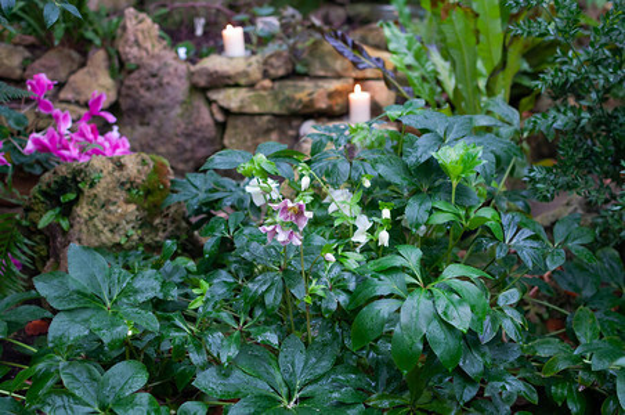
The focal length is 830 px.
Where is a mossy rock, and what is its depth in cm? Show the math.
Position in the image: (105, 206)
Endpoints: (26, 216), (181, 205)
Apparent span = √((181 − 26)² + (216 − 205)²) = 155 px
Real span ≈ 32.3 cm
Distance = focal length × real span / apparent span = 830 × 32.3 / 155 = 173.0 cm
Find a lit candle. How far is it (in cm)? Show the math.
Position in the image: (360, 105)
Endpoints: (358, 85), (360, 122)
Apparent span = √((360 − 358)² + (122 − 85)²) = 37 px
Real span ≈ 9.6 cm
Distance = focal length × real span / apparent span = 830 × 9.6 / 37 = 215.4 cm
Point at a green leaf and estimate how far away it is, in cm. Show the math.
Position in the image: (462, 57)
Endpoints: (456, 4), (469, 112)
Apparent span = √((469 − 456)² + (112 − 4)²) = 109 px
Real span ≈ 27.9 cm
Distance = focal length × real span / apparent span = 830 × 27.9 / 109 = 212.4 cm
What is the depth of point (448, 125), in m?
1.484
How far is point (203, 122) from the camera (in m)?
2.450
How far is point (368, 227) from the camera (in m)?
1.355
